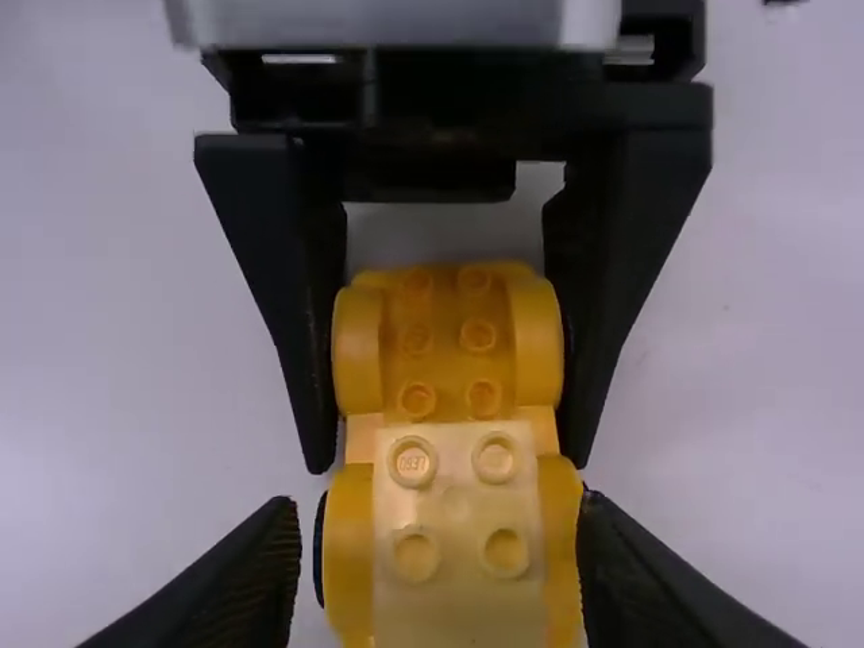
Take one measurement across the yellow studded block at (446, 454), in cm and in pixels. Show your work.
Physical size ≈ 4.9 cm
Edges: (346, 454), (559, 454)
Size in the image = 559 - 346 = 213 px
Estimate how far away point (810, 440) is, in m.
0.14
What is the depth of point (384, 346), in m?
0.13
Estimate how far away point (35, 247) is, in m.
0.18
